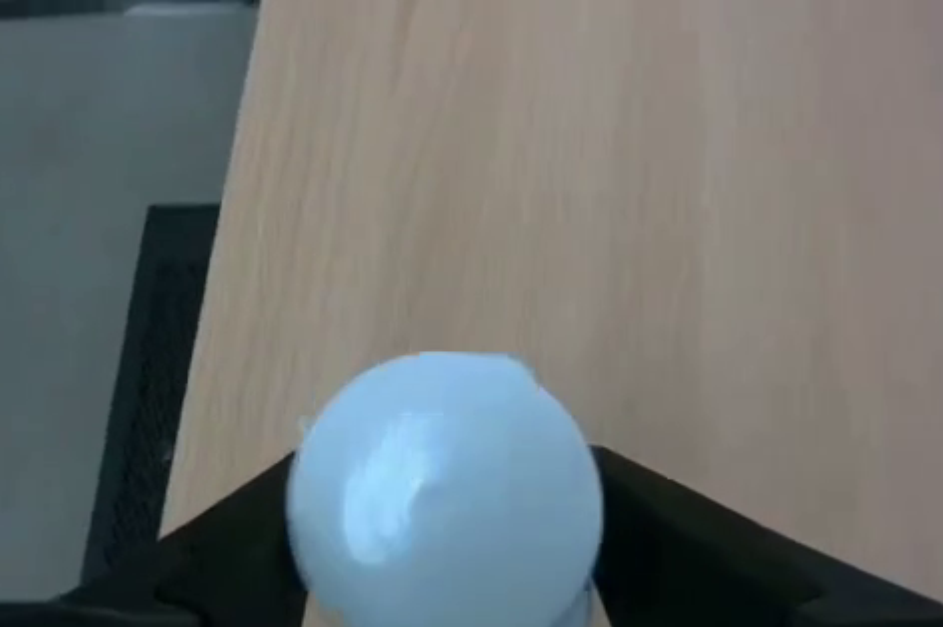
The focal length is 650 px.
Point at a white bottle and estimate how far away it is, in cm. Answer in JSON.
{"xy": [444, 496], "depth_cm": 7.6}
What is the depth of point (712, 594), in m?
0.069
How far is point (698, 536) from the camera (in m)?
0.073
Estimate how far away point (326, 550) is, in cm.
8.1
